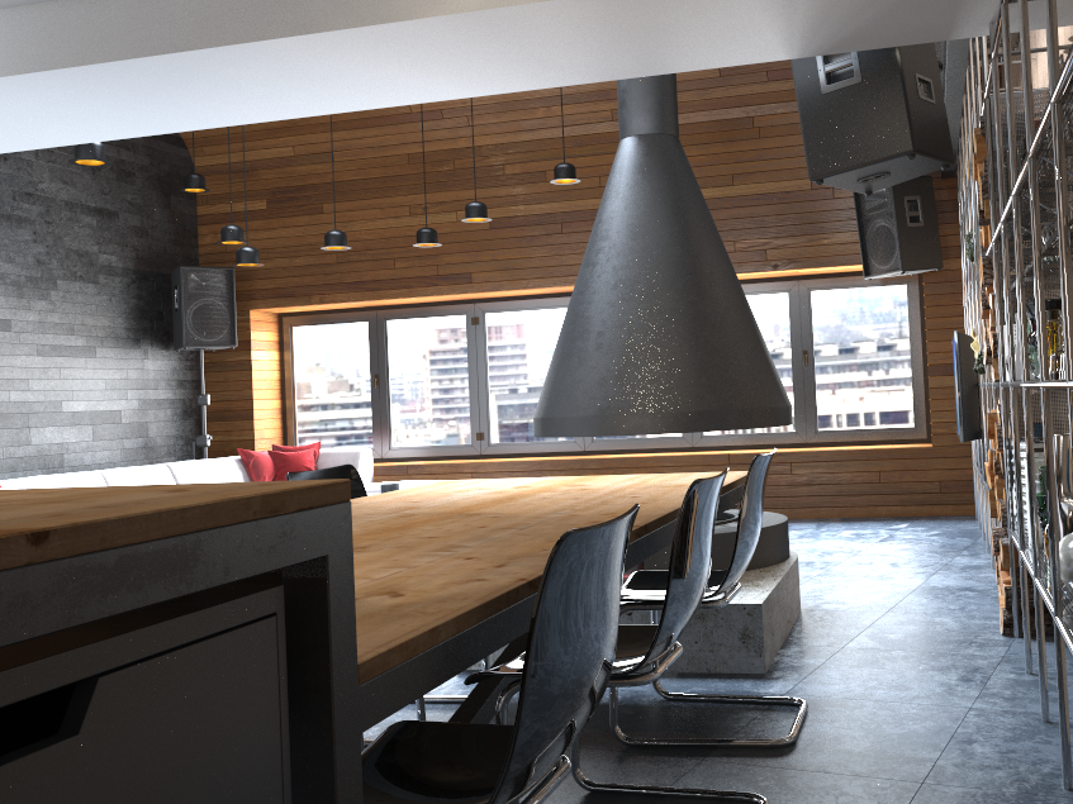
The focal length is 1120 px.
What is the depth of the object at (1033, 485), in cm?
426.5
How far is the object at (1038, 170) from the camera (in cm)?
374.5
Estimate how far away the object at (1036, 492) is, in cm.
408.3
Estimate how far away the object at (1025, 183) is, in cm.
394.0
